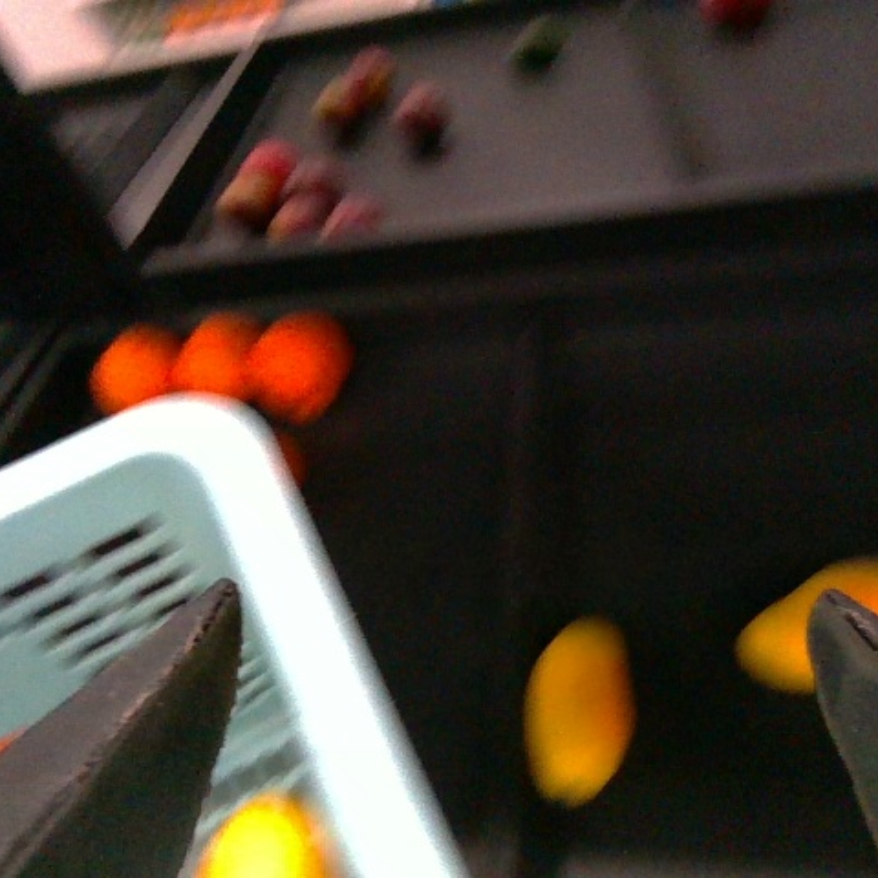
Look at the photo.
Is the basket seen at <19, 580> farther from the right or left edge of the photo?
Right
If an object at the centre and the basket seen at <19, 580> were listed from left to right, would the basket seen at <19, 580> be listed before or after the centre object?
Before
